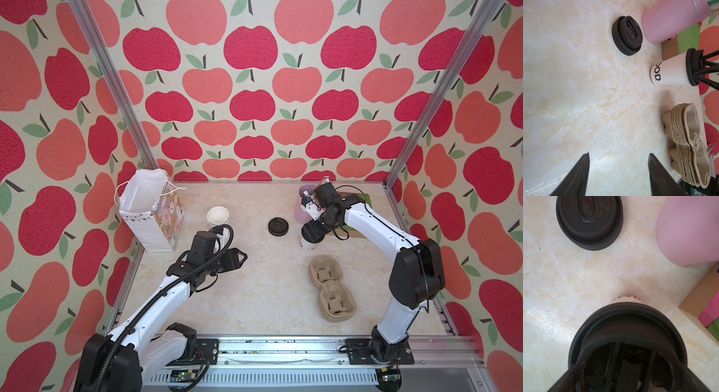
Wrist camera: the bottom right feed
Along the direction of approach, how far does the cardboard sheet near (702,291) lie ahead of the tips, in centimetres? about 10.1 cm
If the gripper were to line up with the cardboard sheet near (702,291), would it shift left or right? right
